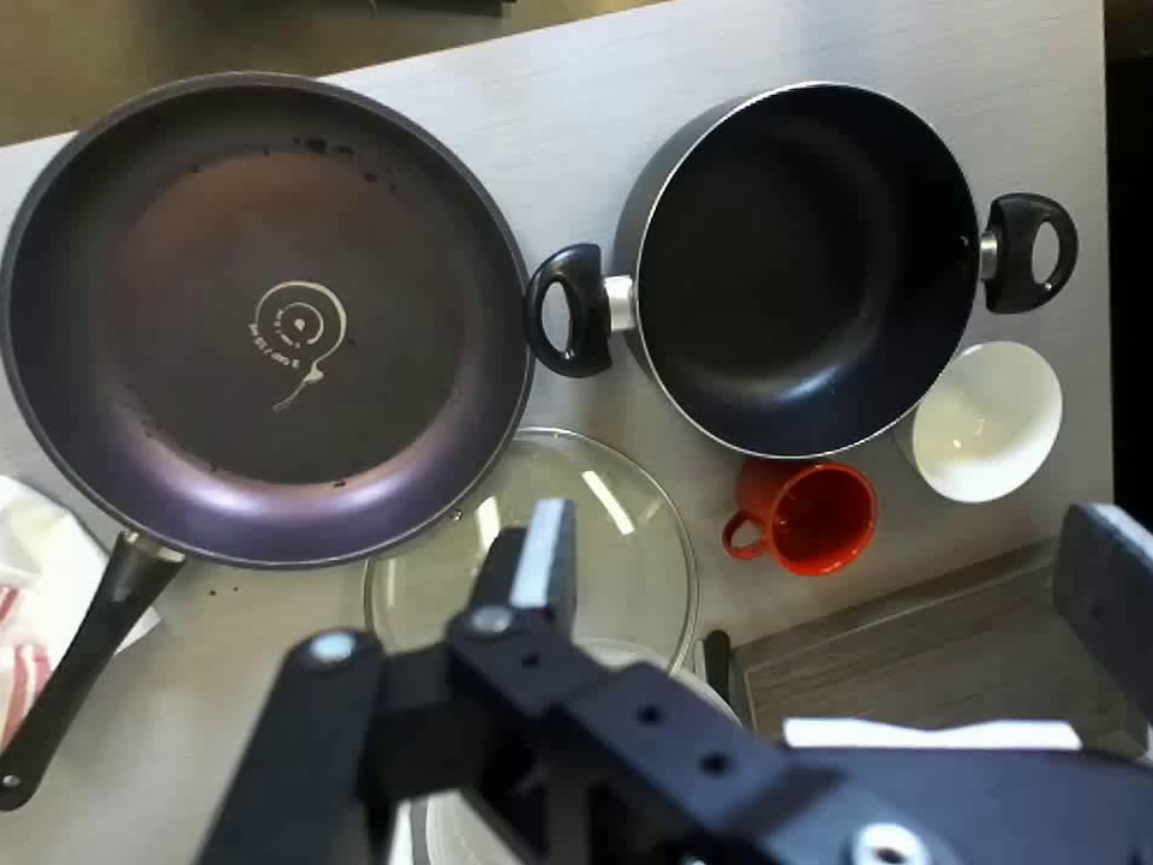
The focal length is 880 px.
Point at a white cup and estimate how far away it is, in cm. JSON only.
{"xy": [989, 421], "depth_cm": 75.0}
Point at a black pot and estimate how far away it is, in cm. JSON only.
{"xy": [804, 270], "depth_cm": 68.8}
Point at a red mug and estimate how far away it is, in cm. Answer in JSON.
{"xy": [823, 522], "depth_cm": 71.4}
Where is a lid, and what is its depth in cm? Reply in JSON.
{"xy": [623, 556], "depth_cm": 70.4}
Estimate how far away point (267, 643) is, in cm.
65.6
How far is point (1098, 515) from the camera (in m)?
0.149
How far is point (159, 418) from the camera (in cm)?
59.1
